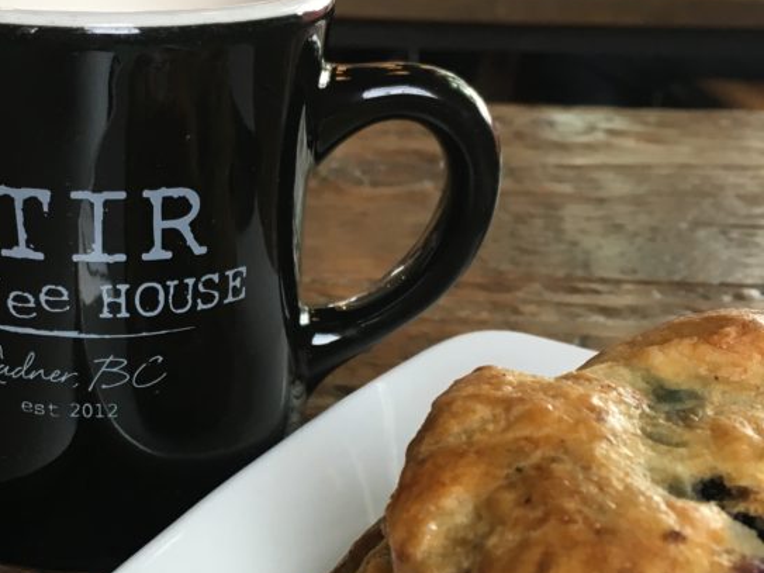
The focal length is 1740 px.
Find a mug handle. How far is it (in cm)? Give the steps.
Position in the image: (449, 220)
Edges: (314, 385), (435, 66)
Size in the image = √((435 − 314)² + (385 − 66)²) = 341 px
Physical size ≈ 5.8 cm
Distance from the camera = focal length × physical size / size in the image = 1740 × 5.8 / 341 = 29.6 cm
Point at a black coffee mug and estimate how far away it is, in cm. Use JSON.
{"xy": [116, 227], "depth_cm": 25.9}
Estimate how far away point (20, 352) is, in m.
0.27
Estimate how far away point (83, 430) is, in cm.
27.1
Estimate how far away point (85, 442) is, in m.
0.27
